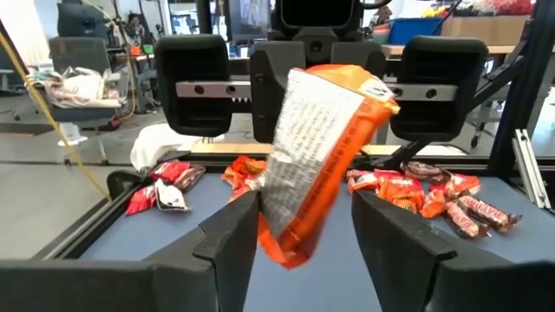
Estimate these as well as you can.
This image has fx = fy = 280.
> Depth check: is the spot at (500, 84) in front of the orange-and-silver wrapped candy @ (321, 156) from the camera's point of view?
nope
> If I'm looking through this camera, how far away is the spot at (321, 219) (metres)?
0.100 m
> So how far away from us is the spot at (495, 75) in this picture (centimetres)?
51.4 cm
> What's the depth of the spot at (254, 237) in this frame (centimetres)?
9.7 cm
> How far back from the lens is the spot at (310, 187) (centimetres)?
9.7 cm
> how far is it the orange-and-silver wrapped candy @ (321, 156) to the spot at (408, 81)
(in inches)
4.5 in
